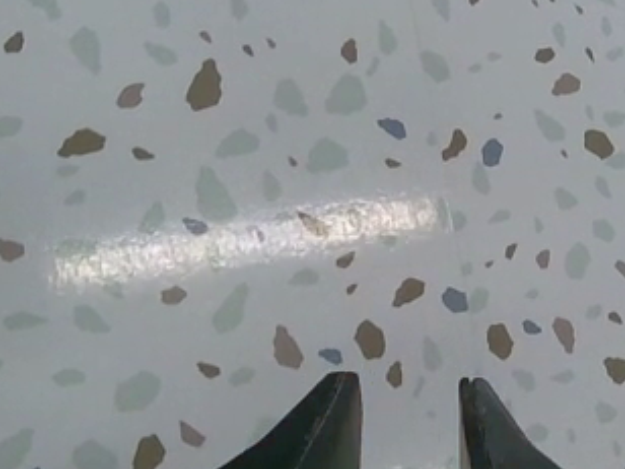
What's the depth to point x=189, y=55 (inches)? -> The z-distance from the camera to point x=189, y=55 is 14.6 inches.
I'm trying to figure out if point x=100, y=96 or point x=461, y=11 is closer to the camera. Which? -> Out of point x=100, y=96 and point x=461, y=11, closest to the camera is point x=100, y=96.
Camera-to-point x=153, y=317 range (inches)? -> Relative to the camera, point x=153, y=317 sits at a depth of 13.8 inches.
How far is point x=96, y=45 from where the picture was taken (inches)? -> The depth of point x=96, y=45 is 14.1 inches.
If you measured straight from point x=406, y=206 to point x=504, y=344 with a ruler, what would you get (inches)? -> Point x=504, y=344 lies at a distance from point x=406, y=206 of about 3.4 inches.
